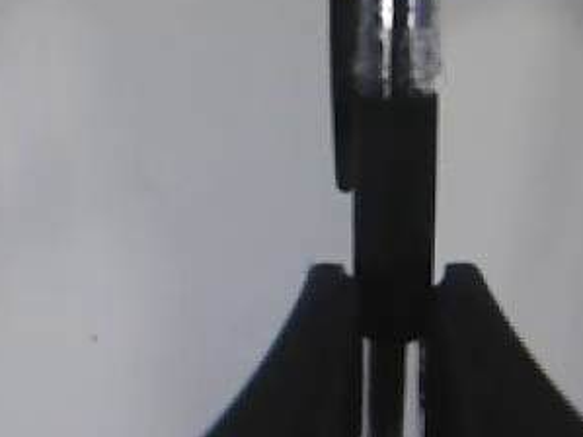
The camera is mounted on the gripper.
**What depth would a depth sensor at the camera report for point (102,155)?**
Around 23 cm.

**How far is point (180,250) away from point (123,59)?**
About 5 cm apart.

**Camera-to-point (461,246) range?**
About 23 cm from the camera.

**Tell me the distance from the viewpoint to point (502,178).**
That's 22 cm.

